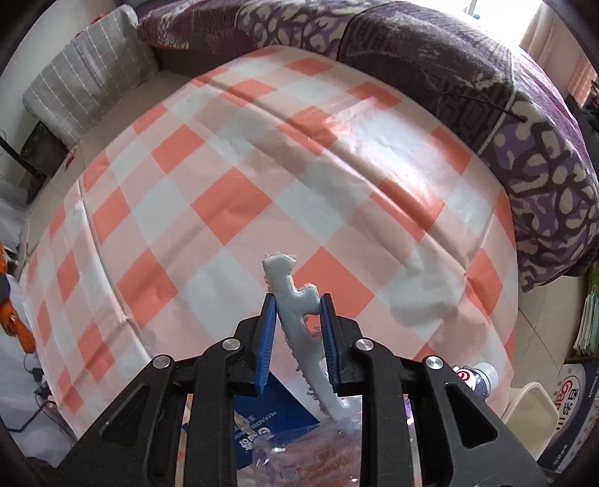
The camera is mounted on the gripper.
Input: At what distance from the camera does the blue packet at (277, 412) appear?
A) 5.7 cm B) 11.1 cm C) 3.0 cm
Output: B)
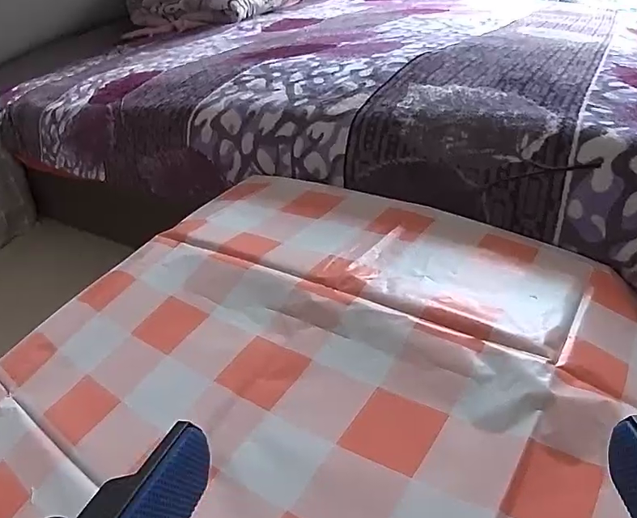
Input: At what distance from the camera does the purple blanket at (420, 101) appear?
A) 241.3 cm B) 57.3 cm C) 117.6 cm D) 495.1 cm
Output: B)
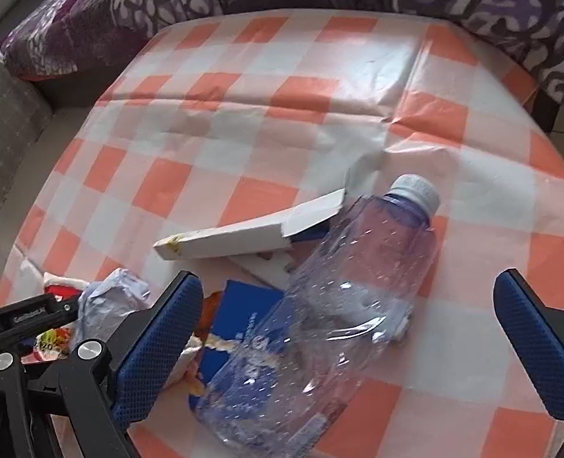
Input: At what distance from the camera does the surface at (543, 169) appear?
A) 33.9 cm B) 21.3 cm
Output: B)
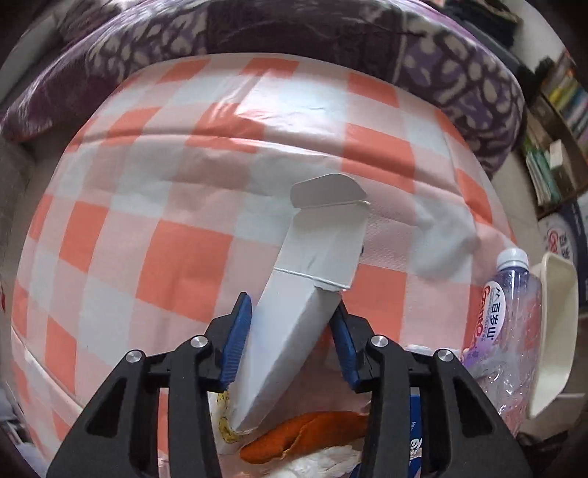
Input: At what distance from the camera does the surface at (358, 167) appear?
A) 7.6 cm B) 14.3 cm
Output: B)
